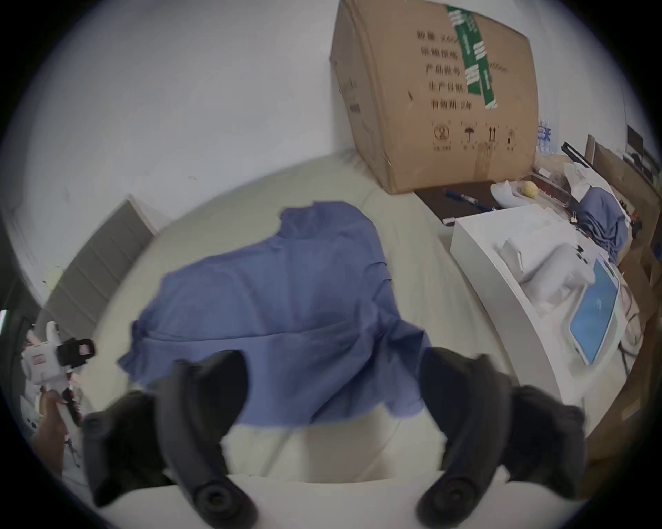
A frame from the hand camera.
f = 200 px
What is the depth value of the surface at 432,160?
Answer:
roughly 38.2 cm
Quick one: depth of the surface at 422,151?
Answer:
roughly 36.8 cm
Is the surface at 336,413 or is the surface at 459,387 the farther one from the camera?
Answer:
the surface at 336,413
Is it the surface at 313,389 or the surface at 181,151 that's farther from the camera?
Answer:
the surface at 181,151
I'd like the distance from the camera to the surface at 357,420.
Answer:
roughly 16.1 cm
Estimate how far the surface at 357,420 lies from the surface at 336,413 in the physical scene.
Answer:
roughly 2.4 cm
